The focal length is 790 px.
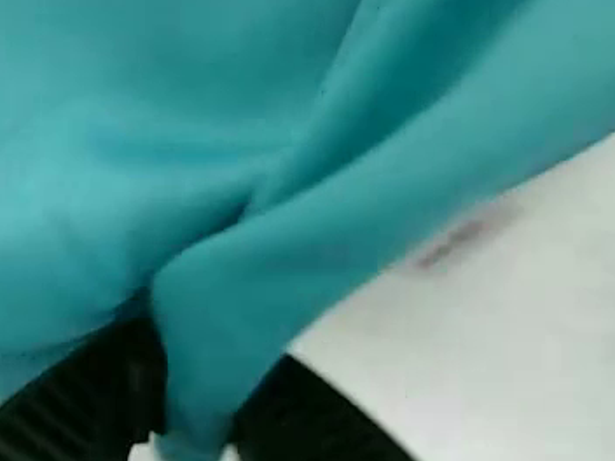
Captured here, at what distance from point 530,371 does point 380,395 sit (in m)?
0.027

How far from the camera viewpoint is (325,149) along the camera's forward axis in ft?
0.408

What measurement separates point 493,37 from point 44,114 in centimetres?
6.9

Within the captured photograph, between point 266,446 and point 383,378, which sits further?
point 383,378

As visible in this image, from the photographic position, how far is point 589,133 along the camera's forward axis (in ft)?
0.421

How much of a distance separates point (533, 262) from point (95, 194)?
0.075 m

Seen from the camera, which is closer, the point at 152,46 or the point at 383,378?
the point at 152,46

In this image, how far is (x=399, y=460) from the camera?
99 mm

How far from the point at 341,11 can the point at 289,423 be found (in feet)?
0.202

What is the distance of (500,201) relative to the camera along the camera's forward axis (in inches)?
5.34

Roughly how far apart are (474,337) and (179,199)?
60 mm

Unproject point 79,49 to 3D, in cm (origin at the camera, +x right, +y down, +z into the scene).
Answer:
(-3.5, -2.8, 11.9)

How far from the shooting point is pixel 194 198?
0.124 metres

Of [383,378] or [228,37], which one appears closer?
[228,37]

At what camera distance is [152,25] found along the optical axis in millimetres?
119

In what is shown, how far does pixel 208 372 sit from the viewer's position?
12.2 centimetres

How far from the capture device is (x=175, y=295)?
0.417 ft

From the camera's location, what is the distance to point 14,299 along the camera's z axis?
12.4cm

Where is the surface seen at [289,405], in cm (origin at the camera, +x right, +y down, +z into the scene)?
(-0.3, 2.5, 11.1)

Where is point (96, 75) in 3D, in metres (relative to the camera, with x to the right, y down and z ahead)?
(-0.033, -0.024, 0.121)
